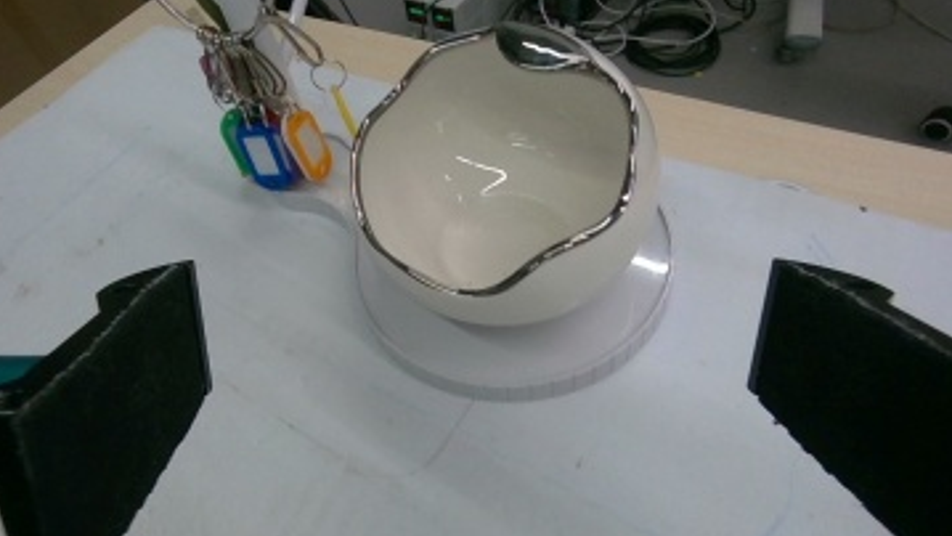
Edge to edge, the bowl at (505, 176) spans 13.4cm.
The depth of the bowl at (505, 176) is 30.6cm.
